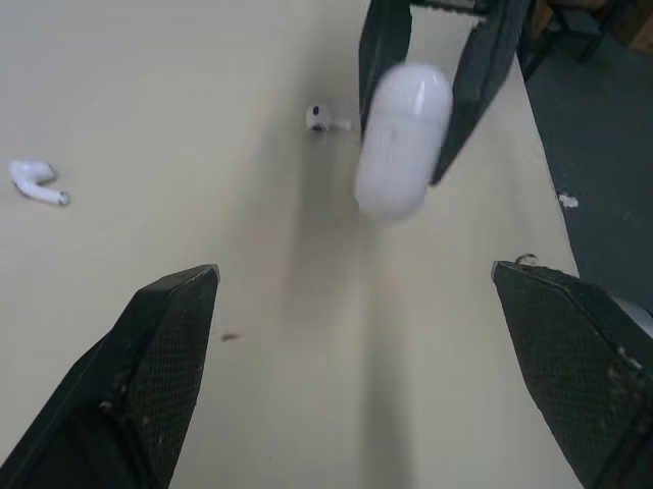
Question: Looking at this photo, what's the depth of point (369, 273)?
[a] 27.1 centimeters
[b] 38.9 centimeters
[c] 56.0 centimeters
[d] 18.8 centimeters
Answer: d

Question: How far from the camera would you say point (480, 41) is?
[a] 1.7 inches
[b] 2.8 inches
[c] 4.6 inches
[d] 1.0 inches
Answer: c

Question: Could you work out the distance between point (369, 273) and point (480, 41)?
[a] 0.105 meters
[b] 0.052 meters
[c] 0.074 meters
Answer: a

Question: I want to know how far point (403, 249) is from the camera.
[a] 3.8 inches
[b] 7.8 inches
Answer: b

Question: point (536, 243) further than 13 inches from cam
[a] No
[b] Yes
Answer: a

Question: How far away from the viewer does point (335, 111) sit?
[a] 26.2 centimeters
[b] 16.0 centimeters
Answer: a

